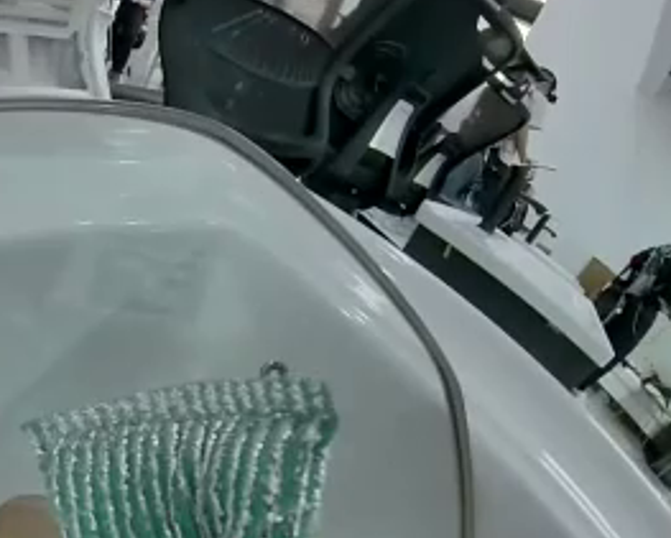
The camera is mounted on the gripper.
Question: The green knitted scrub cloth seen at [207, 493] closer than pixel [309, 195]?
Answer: Yes.

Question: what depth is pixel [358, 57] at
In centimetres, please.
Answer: Roughly 97.8 cm.

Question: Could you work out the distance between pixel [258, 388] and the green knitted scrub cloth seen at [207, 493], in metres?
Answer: roughly 0.030 m

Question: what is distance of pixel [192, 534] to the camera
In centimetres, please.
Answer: Roughly 7.2 cm from the viewpoint.

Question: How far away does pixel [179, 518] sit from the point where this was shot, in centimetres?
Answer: Roughly 7.4 cm.

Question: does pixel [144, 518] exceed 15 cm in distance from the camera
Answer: No.

